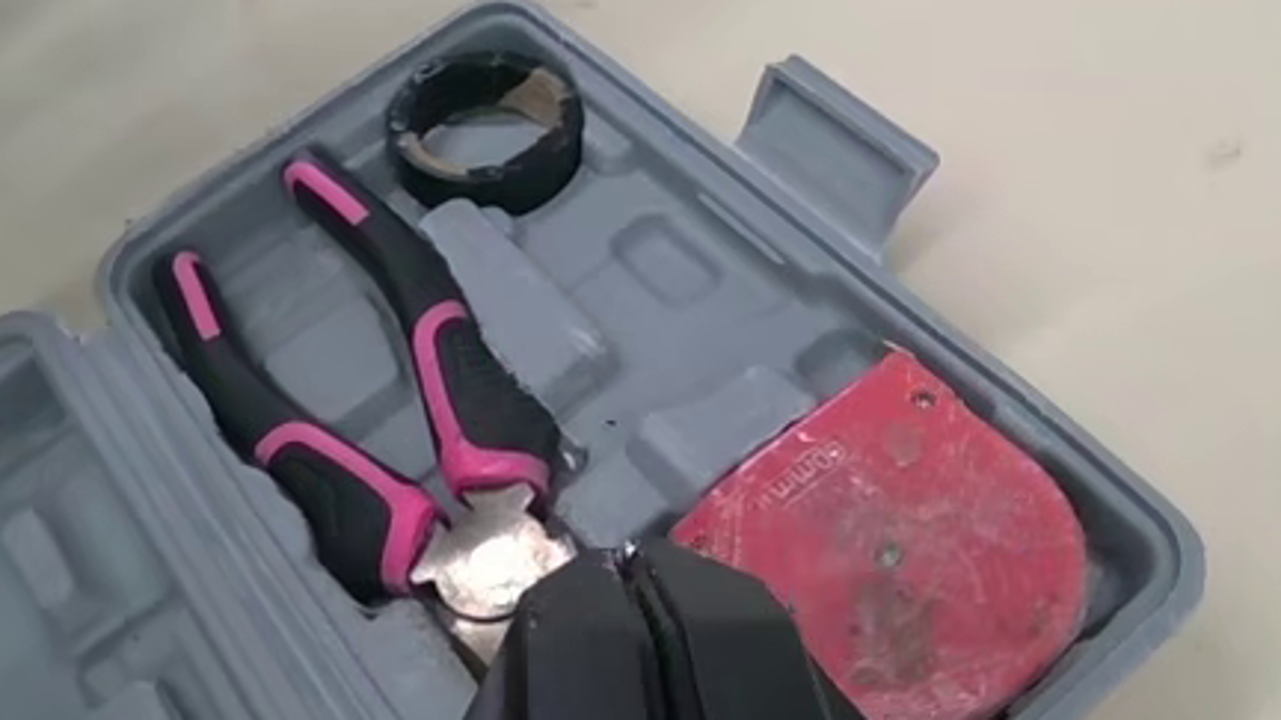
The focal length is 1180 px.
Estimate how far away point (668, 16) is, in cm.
29.0
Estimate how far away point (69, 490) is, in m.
0.244
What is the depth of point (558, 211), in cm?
25.2
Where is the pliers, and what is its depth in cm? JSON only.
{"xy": [389, 543], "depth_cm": 21.0}
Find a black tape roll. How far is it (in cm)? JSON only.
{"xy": [467, 84], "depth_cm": 27.2}
